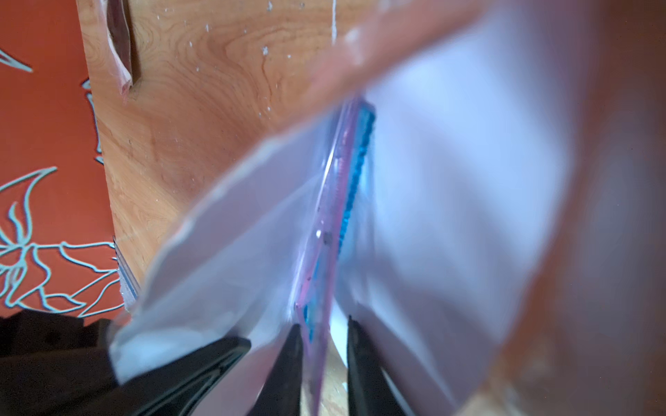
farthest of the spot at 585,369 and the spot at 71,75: the spot at 71,75
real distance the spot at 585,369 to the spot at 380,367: 2.2 inches
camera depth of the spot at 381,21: 3.3 inches
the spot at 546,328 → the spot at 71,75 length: 27.7 inches
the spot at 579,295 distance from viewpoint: 2.5 inches
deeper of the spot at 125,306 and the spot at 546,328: the spot at 125,306
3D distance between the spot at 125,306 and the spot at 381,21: 32.6 inches
